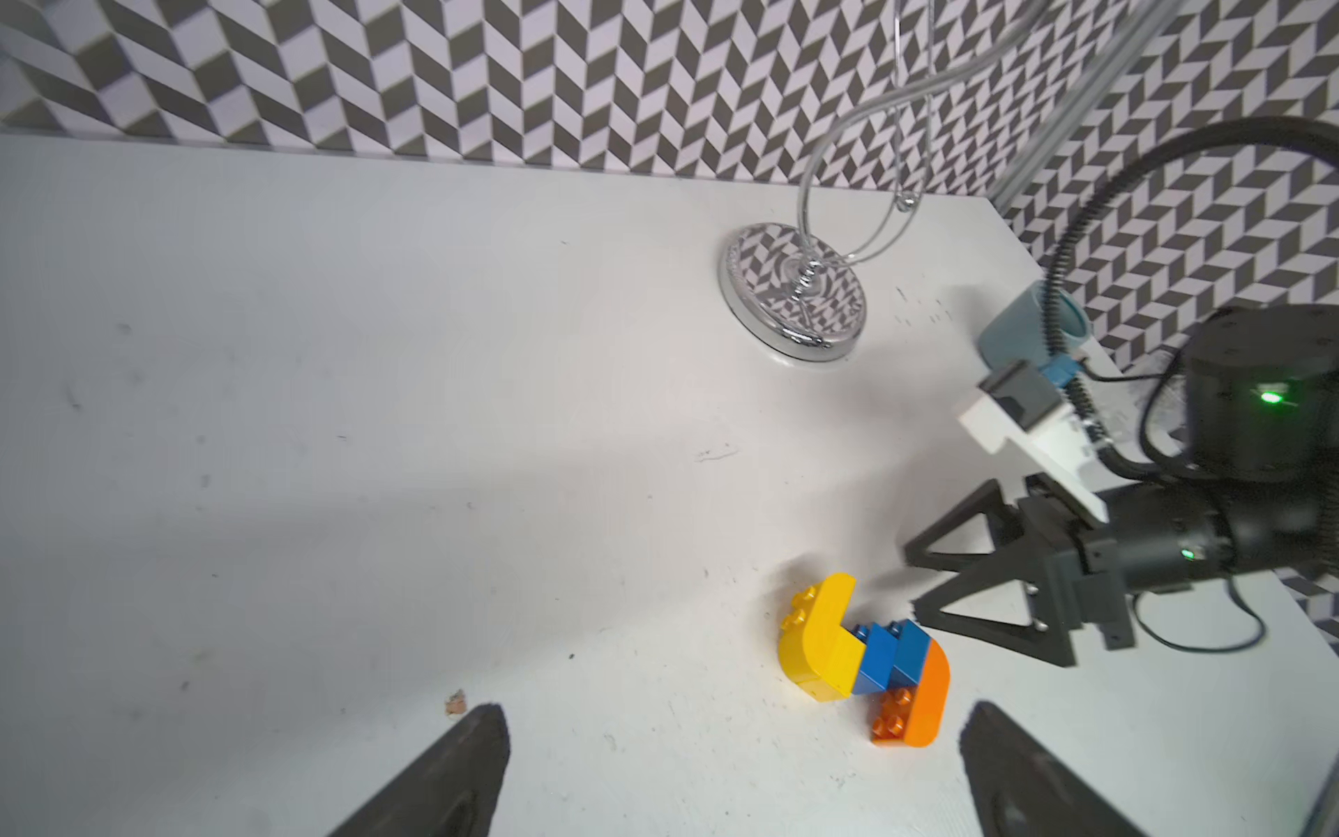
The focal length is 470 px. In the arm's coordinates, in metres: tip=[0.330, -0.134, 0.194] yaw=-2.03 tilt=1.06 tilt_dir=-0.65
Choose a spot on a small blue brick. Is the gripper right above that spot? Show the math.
Small blue brick: at (881, 643)
Where the gripper would land: (590, 740)
Gap right in the image ≈ 0.160 m
Gap up in the image ≈ 0.047 m
Image right, in the arm's axes = (cos(yaw), sin(yaw)) = (cos(-2.03), sin(-2.03)) = (-0.443, -0.896)
Image up, in the arm's axes = (-sin(yaw), cos(yaw)) = (0.896, -0.443)
Move = gap right * image right + gap up * image up = 0.160 * (-0.443, -0.896) + 0.047 * (0.896, -0.443) = (-0.029, -0.164) m
Target = tip + move = (0.330, -0.134) + (-0.029, -0.164) = (0.301, -0.298) m
Length of the move = sqrt((-0.029)^2 + (-0.164)^2) = 0.167 m
Lined up (within 0.02 m)? 0.167 >= 0.02, so no
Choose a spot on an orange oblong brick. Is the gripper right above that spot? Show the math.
Orange oblong brick: at (909, 719)
Where the gripper would land: (590, 740)
Gap right in the image ≈ 0.175 m
Gap up in the image ≈ 0.011 m
Image right, in the arm's axes = (cos(yaw), sin(yaw)) = (cos(-2.03), sin(-2.03)) = (-0.443, -0.896)
Image up, in the arm's axes = (-sin(yaw), cos(yaw)) = (0.896, -0.443)
Move = gap right * image right + gap up * image up = 0.175 * (-0.443, -0.896) + 0.011 * (0.896, -0.443) = (-0.068, -0.162) m
Target = tip + move = (0.330, -0.134) + (-0.068, -0.162) = (0.262, -0.296) m
Length of the move = sqrt((-0.068)^2 + (-0.162)^2) = 0.176 m
Lined up (within 0.02 m)? 0.176 >= 0.02, so no
